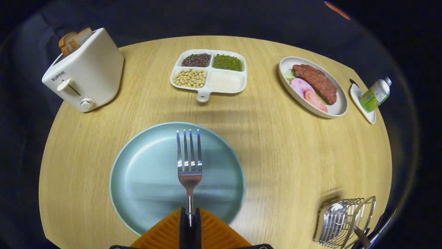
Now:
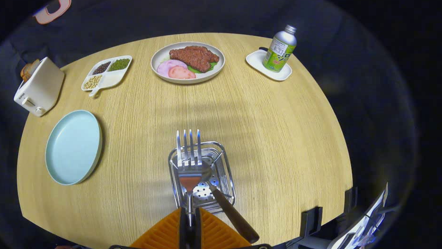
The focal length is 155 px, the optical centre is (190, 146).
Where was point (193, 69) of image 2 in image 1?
[322, 98]
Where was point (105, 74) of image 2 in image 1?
[211, 71]
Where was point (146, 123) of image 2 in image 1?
[292, 160]
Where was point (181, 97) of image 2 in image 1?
[320, 134]
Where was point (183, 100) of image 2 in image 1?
[323, 138]
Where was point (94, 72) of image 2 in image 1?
[185, 63]
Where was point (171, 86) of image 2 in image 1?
[307, 116]
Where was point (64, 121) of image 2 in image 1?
[149, 135]
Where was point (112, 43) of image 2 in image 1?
[187, 32]
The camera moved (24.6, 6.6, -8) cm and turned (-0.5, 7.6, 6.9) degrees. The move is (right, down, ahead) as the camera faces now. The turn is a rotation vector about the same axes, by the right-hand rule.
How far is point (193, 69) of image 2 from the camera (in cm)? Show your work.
Same point in image 1: (322, 98)
Lens distortion: too large to triangulate
Estimated depth ≈ 35.8 cm
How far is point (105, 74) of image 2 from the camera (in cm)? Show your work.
Same point in image 1: (211, 71)
Lens distortion: too large to triangulate
Estimated depth ≈ 37.7 cm
